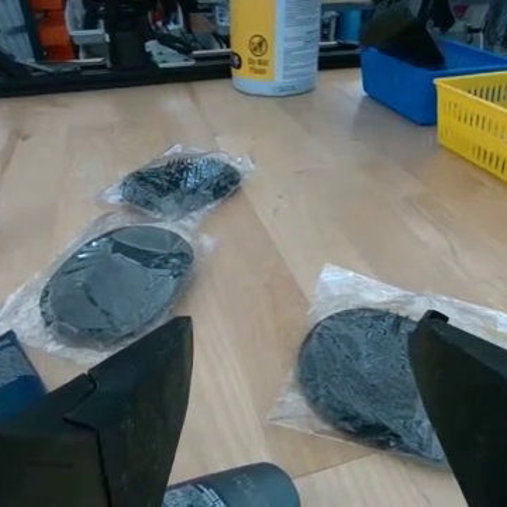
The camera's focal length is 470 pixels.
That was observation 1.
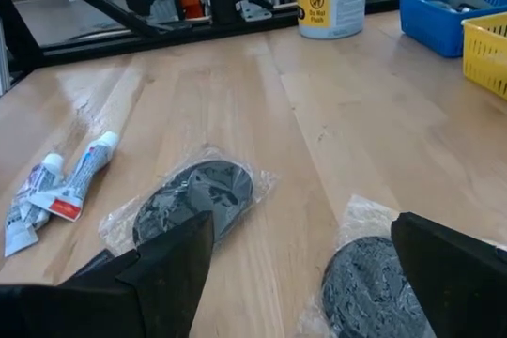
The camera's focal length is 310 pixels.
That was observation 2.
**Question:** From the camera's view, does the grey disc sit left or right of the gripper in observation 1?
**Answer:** left

